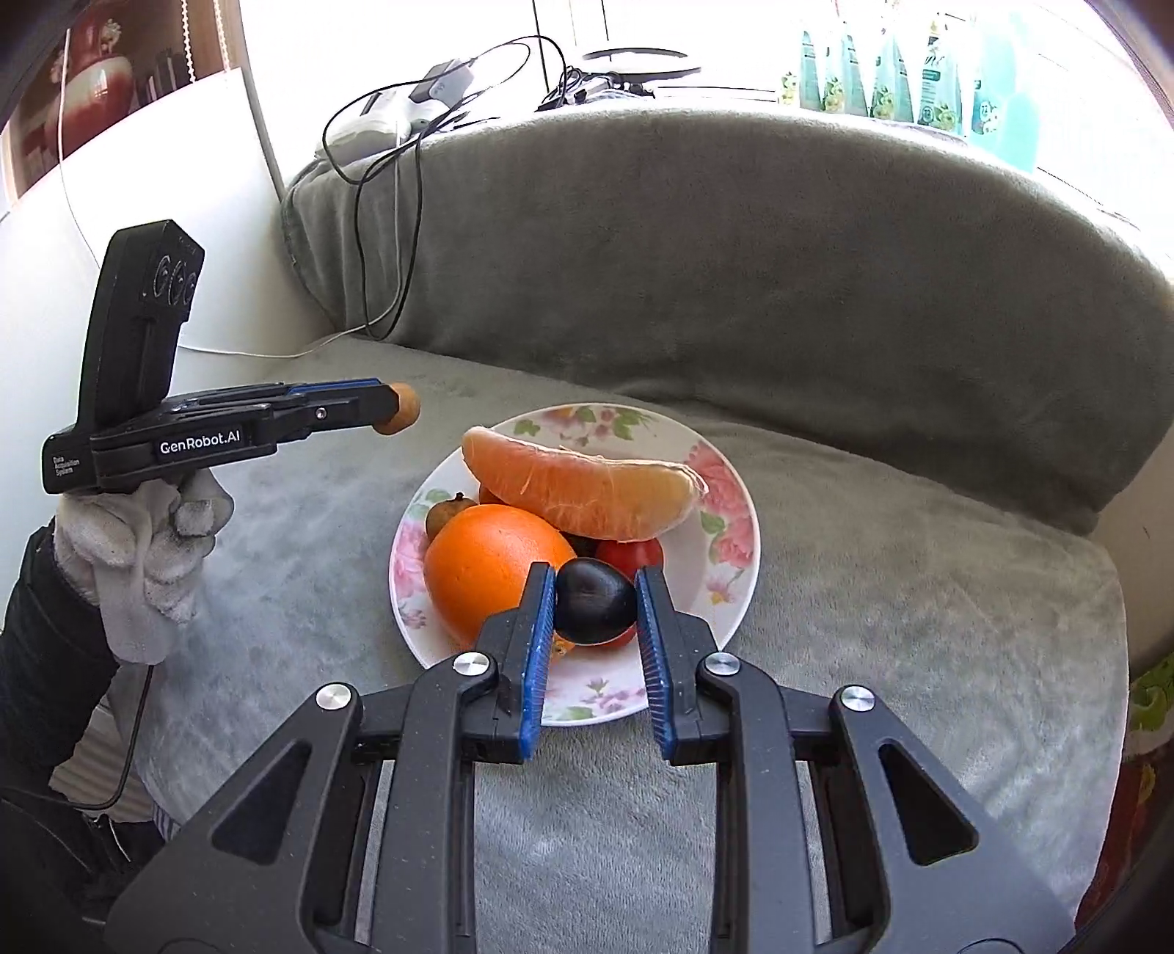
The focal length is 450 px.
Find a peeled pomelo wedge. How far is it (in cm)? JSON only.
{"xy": [580, 485], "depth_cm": 18.9}
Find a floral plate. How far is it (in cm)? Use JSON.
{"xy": [734, 544], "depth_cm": 19.6}
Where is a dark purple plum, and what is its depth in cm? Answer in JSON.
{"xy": [595, 602], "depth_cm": 11.4}
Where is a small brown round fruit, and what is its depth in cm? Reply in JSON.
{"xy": [404, 412], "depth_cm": 20.4}
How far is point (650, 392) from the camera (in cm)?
33.0
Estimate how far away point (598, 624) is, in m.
0.114
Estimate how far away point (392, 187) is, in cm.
29.9
